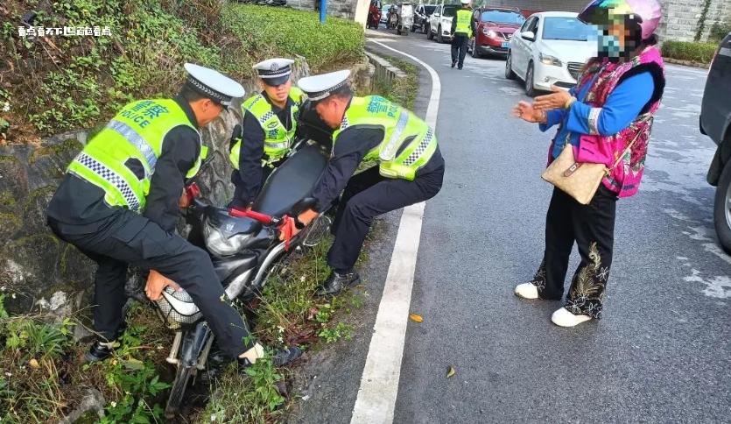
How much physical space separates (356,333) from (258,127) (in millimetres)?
1579

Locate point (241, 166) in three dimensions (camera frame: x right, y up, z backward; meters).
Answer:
(-0.84, 0.31, -3.58)

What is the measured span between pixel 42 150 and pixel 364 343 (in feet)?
6.65

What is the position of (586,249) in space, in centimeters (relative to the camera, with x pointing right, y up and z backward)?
(125, -21, -297)

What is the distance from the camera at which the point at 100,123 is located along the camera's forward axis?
3.29 m

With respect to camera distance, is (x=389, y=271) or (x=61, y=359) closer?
(x=61, y=359)

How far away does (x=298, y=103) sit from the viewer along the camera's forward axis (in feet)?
12.9

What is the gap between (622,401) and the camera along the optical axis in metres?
2.50

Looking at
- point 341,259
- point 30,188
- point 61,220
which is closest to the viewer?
point 61,220

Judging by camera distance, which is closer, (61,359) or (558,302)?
(61,359)

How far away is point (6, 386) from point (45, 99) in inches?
69.8

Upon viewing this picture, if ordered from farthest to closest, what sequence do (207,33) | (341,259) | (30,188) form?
(207,33) > (341,259) > (30,188)

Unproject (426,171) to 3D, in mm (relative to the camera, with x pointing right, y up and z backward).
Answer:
(395, 262, -3393)

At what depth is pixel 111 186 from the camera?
235 centimetres

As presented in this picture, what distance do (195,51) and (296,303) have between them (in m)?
2.78

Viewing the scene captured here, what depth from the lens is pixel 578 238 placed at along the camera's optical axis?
2.99 m

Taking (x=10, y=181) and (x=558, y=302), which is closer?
(x=10, y=181)

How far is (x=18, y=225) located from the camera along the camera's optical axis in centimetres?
268

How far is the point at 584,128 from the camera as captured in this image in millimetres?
2645

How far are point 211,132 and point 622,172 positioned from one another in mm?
2955

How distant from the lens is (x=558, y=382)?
262 cm

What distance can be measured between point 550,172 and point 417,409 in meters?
1.43

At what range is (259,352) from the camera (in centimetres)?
260
